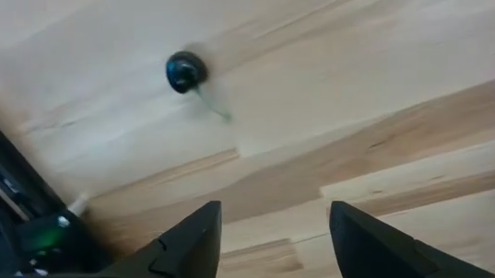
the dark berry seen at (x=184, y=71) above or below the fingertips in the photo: Above
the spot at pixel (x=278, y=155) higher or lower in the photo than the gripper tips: Higher
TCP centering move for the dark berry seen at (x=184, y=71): Left: 5.3 cm, then up: 4.7 cm
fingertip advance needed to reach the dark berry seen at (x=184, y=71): 9.4 cm
